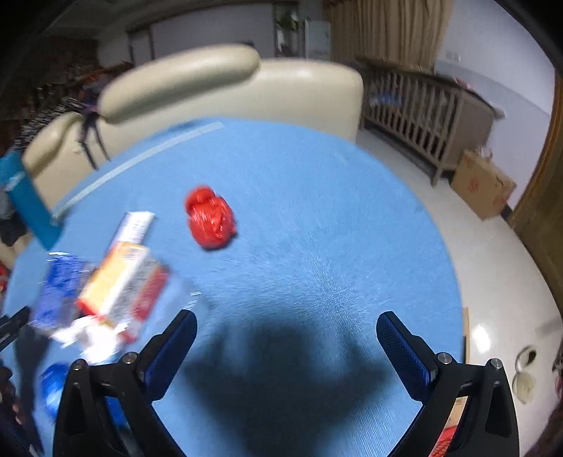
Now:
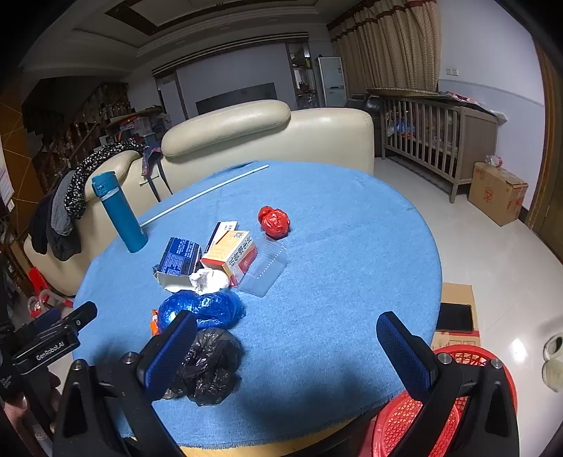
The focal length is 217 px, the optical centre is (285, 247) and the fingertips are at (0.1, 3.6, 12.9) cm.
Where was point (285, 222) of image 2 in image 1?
[221, 221]
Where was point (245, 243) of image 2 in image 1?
[142, 272]
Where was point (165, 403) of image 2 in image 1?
out of view
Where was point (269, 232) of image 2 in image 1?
[197, 236]
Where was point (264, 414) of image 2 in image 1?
out of view
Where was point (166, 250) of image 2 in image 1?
[45, 278]
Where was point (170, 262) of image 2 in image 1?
[45, 302]
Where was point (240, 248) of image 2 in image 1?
[134, 282]
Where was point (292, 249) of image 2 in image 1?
[224, 277]
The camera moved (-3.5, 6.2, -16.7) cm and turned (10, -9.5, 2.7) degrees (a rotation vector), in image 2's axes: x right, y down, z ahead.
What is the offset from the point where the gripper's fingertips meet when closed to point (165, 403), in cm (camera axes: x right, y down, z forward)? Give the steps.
In image 1: out of view, so can't triangulate
Depth ≈ 18.2 cm
Right of the camera ≈ -14.6 cm
Down from the camera ≈ 18.9 cm
Offset = (right, down, depth) − fingertips = (-14.6, 18.9, 18.2) − (0.1, 3.6, 12.9) = (-14.7, 15.3, 5.3) cm
Between the fingers? no
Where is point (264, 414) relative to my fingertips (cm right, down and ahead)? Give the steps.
In image 1: out of view, so can't triangulate
Depth ≈ 17.3 cm
Right of the camera ≈ -2.1 cm
Down from the camera ≈ 17.1 cm
Offset = (right, down, depth) − fingertips = (-2.1, 17.1, 17.3) − (0.1, 3.6, 12.9) = (-2.2, 13.5, 4.4) cm
Between the fingers? no
